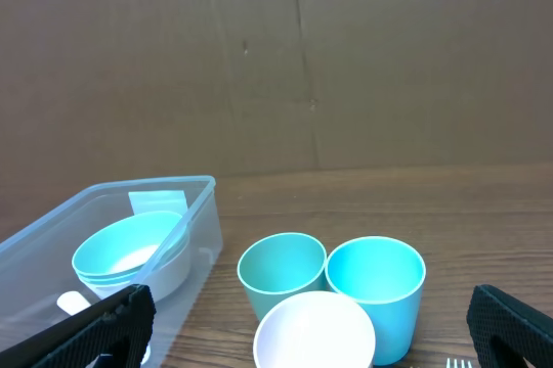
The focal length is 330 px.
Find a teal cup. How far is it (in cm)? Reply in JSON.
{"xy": [376, 271], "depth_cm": 29.6}
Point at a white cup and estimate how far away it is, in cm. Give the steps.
Position in the image: (314, 330)
Edges: (257, 329), (373, 329)
Span in pixels = 373 - 257 = 116 px
True span: about 7.4 cm
Depth = focal length * true span / span in pixels = 330 * 7.4 / 116 = 21.1 cm
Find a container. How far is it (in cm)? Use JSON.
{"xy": [28, 272], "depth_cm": 34.7}
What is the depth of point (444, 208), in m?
0.471
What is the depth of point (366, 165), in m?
0.617
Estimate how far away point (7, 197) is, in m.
0.727
